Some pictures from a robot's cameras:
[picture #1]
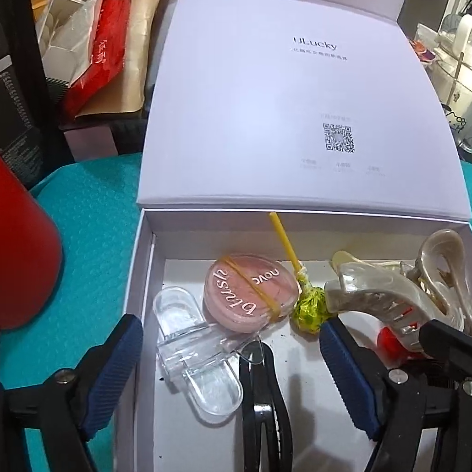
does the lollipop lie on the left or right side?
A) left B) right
B
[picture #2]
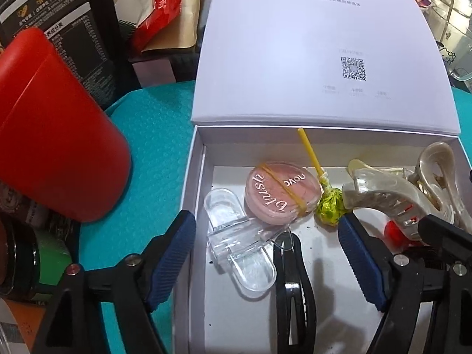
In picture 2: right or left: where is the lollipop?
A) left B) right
B
